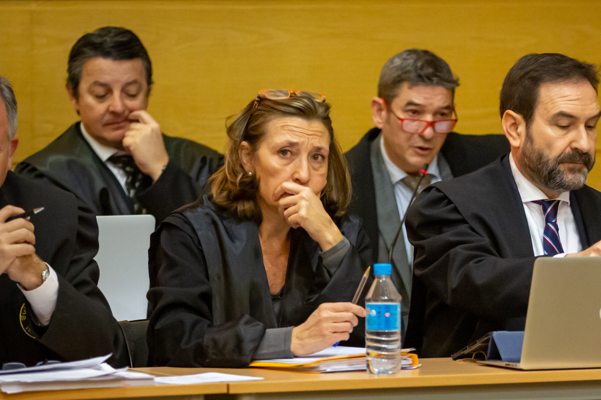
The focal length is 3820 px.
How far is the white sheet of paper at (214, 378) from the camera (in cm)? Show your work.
Edges: (155, 382), (258, 377)
Real span ≈ 18.9 cm
Span in the image = √((258 - 155)² + (382 - 377)²) = 103 px
Distance from the camera = focal length × real span / span in the image = 3820 × 18.9 / 103 = 701.0 cm
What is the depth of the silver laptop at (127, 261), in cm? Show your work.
Edges: (125, 215), (120, 320)
Real span ≈ 21.9 cm
Span in the image = √((125 - 120)² + (320 - 215)²) = 105 px
Distance from the camera = focal length × real span / span in the image = 3820 × 21.9 / 105 = 796.7 cm
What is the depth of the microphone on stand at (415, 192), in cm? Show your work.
Edges: (427, 173), (387, 260)
Real span ≈ 21.0 cm
Span in the image = √((427 - 387)² + (260 - 173)²) = 96 px
Distance from the camera = focal length × real span / span in the image = 3820 × 21.0 / 96 = 835.6 cm
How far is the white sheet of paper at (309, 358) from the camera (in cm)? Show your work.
Edges: (255, 362), (365, 348)
Real span ≈ 21.3 cm
Span in the image = √((365 - 255)² + (362 - 348)²) = 111 px
Distance from the camera = focal length × real span / span in the image = 3820 × 21.3 / 111 = 733.0 cm
